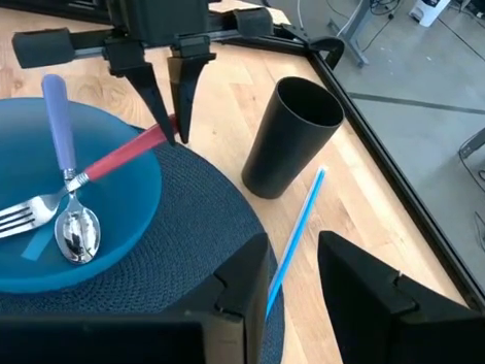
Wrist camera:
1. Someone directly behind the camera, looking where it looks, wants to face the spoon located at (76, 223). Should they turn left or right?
left
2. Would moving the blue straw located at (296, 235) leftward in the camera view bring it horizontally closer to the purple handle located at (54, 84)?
yes
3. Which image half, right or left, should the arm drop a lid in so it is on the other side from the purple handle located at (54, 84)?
right
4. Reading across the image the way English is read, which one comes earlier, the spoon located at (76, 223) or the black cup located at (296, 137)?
the spoon
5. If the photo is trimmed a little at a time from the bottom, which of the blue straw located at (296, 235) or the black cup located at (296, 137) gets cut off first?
the blue straw
